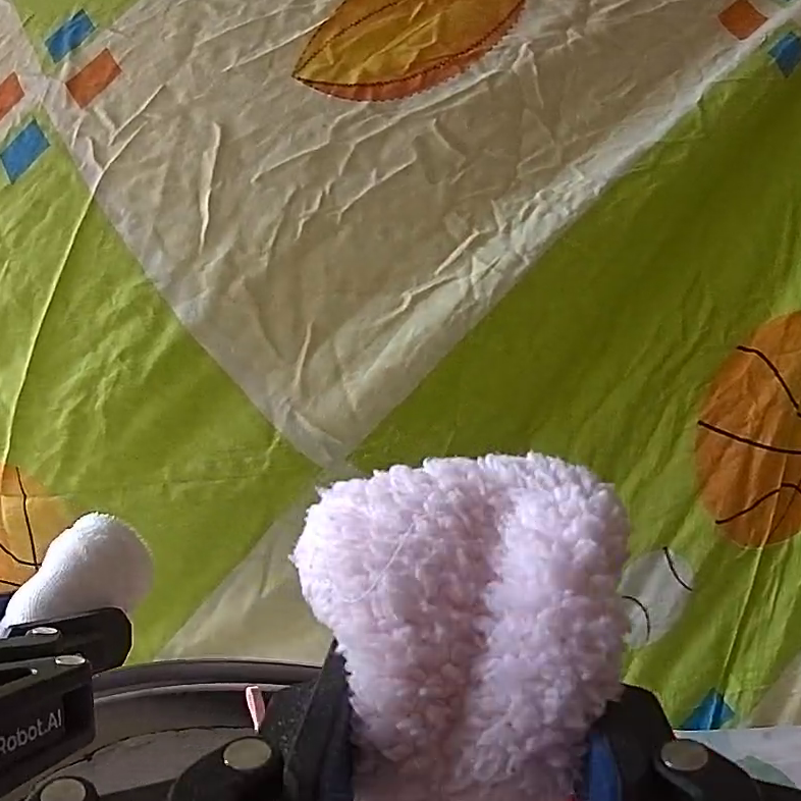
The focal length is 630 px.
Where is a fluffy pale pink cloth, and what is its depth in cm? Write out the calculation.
Position in the image: (469, 619)
Endpoints: (341, 653), (628, 646)
Apparent size = √((628 − 341)² + (653 − 646)²) = 287 px
Real size ≈ 4.8 cm
Depth = focal length × real size / apparent size = 630 × 4.8 / 287 = 10.5 cm
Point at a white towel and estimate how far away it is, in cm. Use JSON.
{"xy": [87, 573], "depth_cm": 17.2}
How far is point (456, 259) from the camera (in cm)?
36.1
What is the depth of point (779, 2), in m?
0.348
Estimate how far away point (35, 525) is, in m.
0.366
